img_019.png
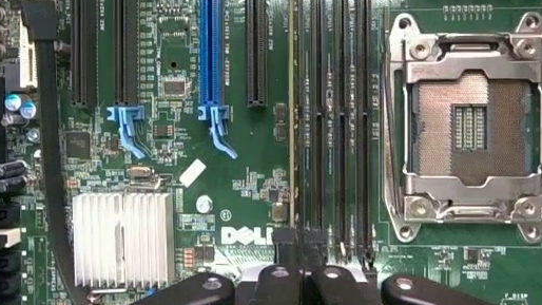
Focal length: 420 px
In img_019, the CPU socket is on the right.
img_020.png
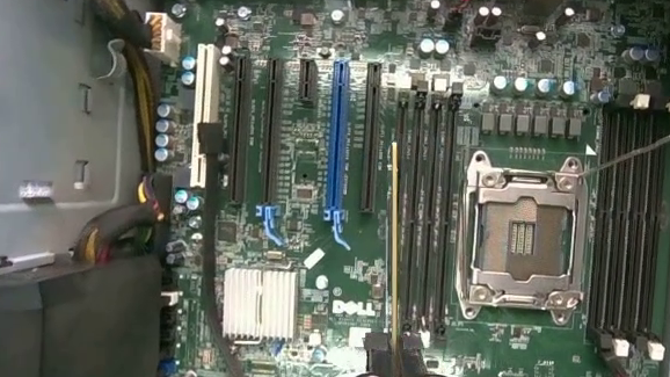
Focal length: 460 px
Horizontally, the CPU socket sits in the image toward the right.
